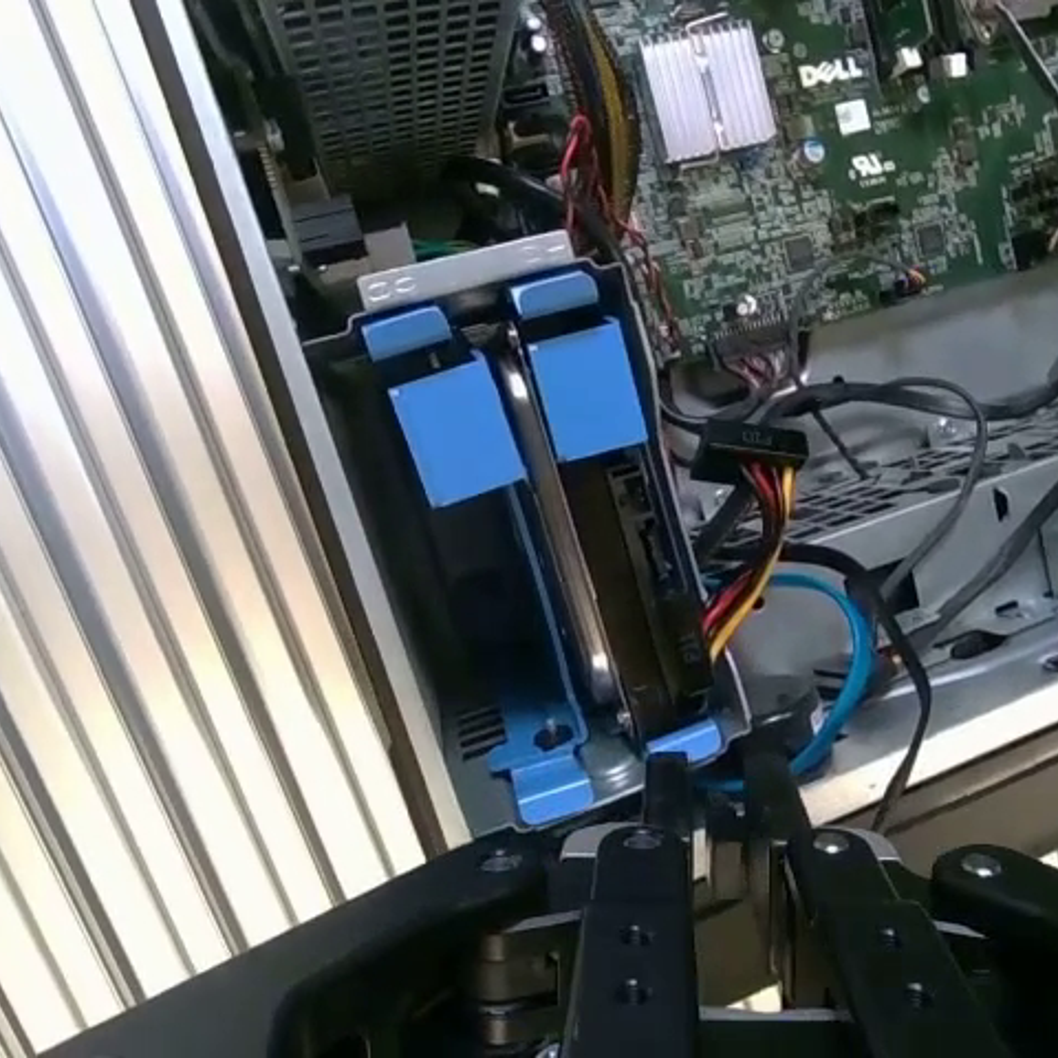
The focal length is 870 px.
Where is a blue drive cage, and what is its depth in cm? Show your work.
Pixel: (490, 408)
Edge pixels: (459, 294), (622, 797)
Size in the image = sqrt((622 - 459)**2 + (797 - 294)**2) = 529 px
True size ~ 11.5 cm
Depth = focal length * true size / size in the image = 870 * 11.5 / 529 = 18.9 cm
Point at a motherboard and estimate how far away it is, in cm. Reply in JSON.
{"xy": [843, 144], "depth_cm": 33.6}
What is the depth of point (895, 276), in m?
0.345
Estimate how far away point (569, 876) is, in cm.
11.0
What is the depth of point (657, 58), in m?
0.309
